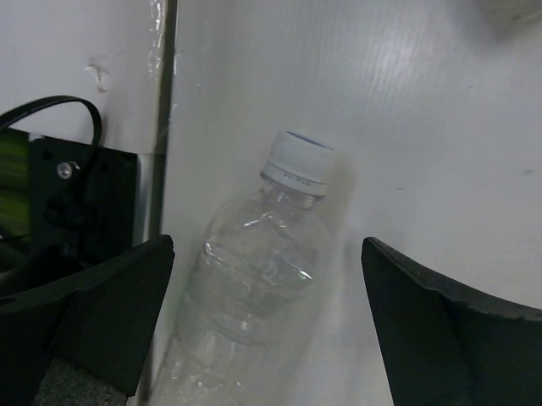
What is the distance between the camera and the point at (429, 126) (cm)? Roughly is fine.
17 cm
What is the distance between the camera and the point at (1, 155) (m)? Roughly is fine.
0.22 m
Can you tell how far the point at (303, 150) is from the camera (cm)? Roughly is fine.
16 cm
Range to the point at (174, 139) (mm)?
196 mm
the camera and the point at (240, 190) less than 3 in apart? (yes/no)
no
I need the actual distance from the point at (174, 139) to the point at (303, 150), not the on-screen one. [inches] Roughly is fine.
3 in
